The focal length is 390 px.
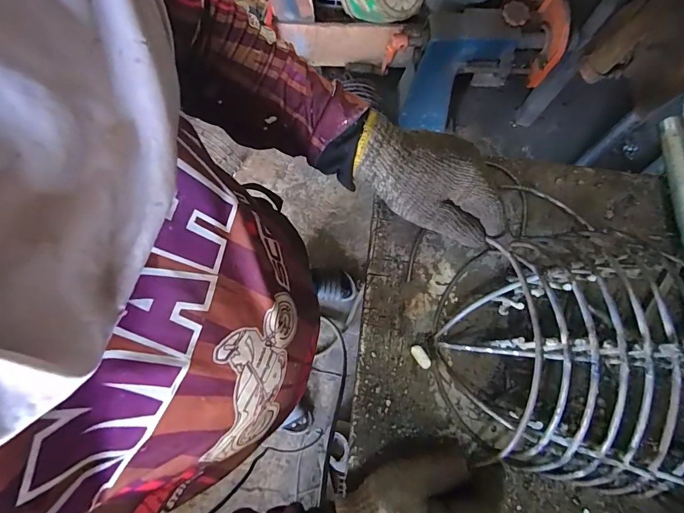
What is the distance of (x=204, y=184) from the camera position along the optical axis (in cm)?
23.6

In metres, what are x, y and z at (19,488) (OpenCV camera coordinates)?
(-0.131, 0.094, 0.166)

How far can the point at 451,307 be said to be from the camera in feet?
1.310

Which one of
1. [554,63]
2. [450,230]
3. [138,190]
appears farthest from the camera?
[554,63]

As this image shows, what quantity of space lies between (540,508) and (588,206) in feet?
1.007

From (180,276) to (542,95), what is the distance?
4.493 ft

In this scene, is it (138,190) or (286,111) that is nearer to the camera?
(138,190)

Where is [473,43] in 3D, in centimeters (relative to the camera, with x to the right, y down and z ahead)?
(33.8, -54.8, 98.7)

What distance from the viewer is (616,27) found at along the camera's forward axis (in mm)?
779

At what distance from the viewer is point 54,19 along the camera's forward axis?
0.149 metres

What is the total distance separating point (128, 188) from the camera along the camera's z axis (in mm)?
171

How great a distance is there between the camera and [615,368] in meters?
0.386

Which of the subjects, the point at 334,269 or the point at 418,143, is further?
the point at 334,269

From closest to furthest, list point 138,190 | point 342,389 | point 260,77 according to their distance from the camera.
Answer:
point 138,190
point 260,77
point 342,389

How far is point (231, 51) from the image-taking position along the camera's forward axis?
31.0cm

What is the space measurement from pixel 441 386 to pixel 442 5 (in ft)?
3.421

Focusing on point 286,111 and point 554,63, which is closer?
point 286,111

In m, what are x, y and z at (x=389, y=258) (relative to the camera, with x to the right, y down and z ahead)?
(0.049, 0.002, 0.405)

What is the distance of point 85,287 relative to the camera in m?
0.156

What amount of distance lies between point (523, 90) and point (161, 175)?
4.857 ft

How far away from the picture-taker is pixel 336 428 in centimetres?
114.4

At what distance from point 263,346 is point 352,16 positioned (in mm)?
1194

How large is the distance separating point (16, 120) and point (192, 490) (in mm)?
275
